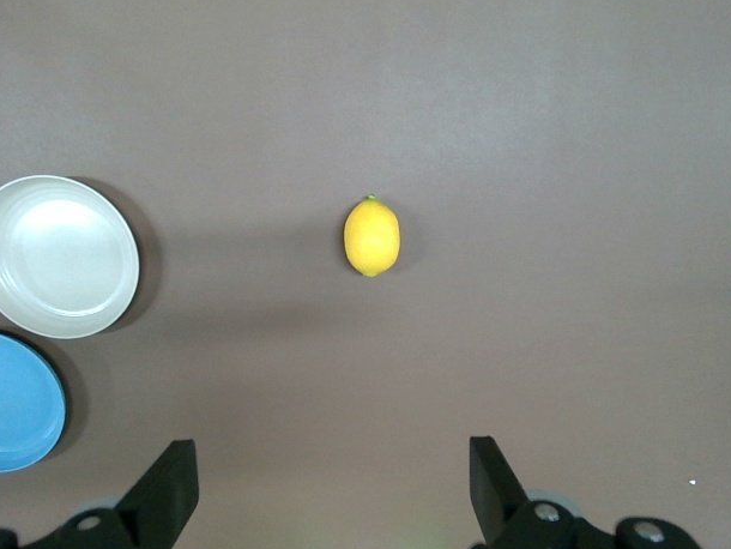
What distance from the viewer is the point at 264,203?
1.830 feet

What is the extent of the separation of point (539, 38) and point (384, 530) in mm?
666

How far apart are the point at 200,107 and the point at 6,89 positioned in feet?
0.731

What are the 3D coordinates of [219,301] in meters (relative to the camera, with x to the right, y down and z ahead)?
(-0.183, 0.034, 0.582)

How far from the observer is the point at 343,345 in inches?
23.47

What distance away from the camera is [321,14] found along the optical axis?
1.690 ft

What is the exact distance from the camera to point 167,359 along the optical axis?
59.8 centimetres

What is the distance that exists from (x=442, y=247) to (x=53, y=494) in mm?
632

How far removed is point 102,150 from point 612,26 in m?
0.605

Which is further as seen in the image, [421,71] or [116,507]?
[421,71]

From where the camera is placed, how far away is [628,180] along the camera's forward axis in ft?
1.821

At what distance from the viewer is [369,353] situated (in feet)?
1.963

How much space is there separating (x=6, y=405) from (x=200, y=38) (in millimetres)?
525

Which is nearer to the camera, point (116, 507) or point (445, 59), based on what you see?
point (116, 507)

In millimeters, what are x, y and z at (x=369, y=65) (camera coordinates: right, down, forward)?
(5, -238, 527)

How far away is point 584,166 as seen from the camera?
55.1cm

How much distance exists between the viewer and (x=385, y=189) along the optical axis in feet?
1.824

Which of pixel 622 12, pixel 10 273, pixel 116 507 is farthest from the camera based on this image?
pixel 10 273

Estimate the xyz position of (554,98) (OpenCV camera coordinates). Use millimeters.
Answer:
(219, -204, 535)

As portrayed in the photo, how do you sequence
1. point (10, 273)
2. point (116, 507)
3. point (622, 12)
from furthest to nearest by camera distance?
point (10, 273) > point (622, 12) > point (116, 507)

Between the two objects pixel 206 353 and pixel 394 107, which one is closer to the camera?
pixel 394 107

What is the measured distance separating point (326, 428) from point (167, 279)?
282 millimetres

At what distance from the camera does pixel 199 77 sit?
0.527 m
